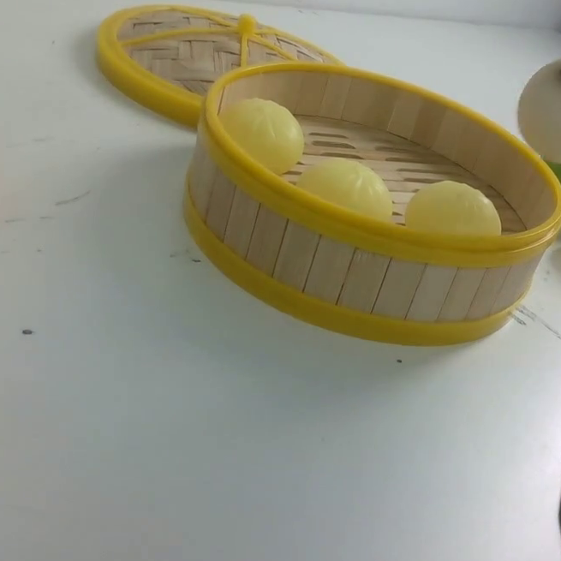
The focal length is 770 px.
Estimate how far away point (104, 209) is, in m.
0.43
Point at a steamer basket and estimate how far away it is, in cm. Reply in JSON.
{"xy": [385, 283], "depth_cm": 38.7}
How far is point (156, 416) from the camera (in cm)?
32.1
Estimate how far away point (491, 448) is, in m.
0.36
